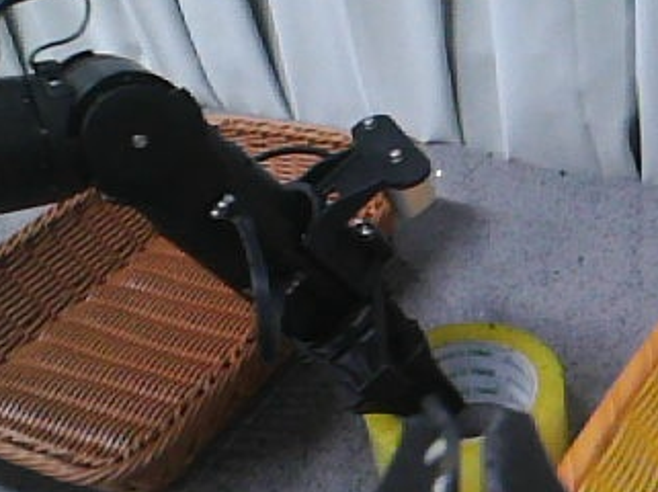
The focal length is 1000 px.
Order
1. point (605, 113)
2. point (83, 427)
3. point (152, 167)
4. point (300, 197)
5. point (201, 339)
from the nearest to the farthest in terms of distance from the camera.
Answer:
point (152, 167) → point (300, 197) → point (83, 427) → point (201, 339) → point (605, 113)

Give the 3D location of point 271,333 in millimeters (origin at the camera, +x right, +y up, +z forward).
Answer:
(-26, -40, 467)

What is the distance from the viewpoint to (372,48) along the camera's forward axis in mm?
834

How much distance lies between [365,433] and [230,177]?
0.210 m

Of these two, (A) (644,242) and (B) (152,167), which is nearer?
(B) (152,167)

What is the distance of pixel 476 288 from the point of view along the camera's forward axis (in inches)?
26.96

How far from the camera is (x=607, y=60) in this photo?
709 mm

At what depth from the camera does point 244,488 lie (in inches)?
22.77

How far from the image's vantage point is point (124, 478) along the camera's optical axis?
1.720 feet

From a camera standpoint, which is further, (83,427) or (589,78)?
(589,78)

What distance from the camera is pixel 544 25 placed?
0.712m

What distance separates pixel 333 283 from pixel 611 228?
0.996 feet

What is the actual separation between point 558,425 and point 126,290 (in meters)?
0.356

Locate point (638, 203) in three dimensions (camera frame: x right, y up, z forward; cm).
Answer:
(23.0, 3.1, 72.7)

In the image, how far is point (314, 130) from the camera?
0.770m

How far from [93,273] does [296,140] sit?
6.96 inches

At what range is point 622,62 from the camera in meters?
0.708

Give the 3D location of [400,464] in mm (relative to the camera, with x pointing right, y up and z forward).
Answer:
(7, -21, 98)

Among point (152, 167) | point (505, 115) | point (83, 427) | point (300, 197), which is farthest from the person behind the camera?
point (505, 115)

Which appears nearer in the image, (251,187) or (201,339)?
(251,187)

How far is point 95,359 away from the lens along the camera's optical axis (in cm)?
68.5

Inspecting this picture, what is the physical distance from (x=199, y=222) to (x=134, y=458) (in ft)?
0.476

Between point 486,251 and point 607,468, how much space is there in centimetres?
27.2
